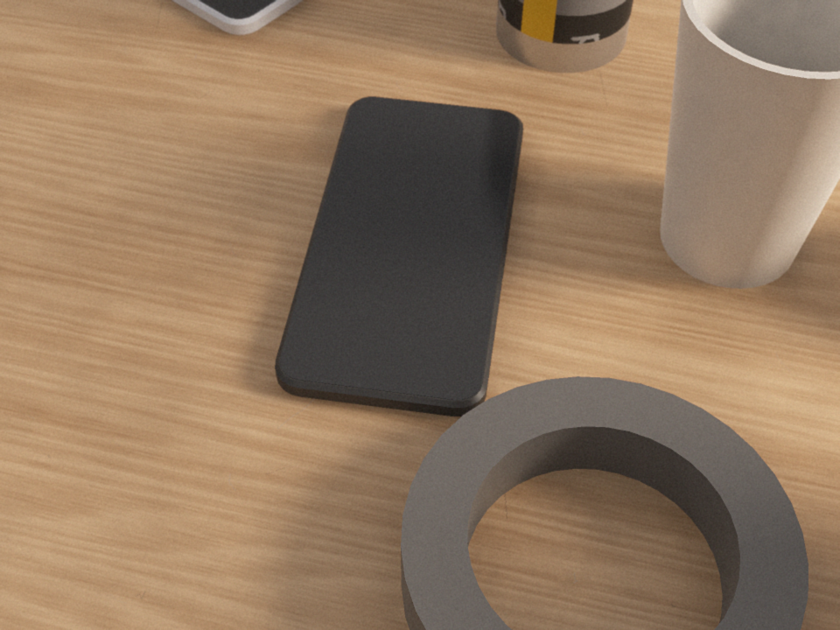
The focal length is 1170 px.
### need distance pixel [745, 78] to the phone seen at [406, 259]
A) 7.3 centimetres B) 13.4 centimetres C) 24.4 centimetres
B)

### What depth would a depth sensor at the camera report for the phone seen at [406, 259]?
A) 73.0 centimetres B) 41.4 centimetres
B)

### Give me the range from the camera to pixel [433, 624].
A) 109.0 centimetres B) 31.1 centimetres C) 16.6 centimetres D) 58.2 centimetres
B)

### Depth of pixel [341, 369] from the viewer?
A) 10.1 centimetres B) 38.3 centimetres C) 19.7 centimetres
B)

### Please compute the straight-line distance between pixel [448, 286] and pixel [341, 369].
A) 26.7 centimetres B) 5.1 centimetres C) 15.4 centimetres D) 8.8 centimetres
B)

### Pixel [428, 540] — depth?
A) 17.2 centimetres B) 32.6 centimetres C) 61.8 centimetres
B)

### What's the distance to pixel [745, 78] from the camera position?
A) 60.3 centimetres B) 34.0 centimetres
B)

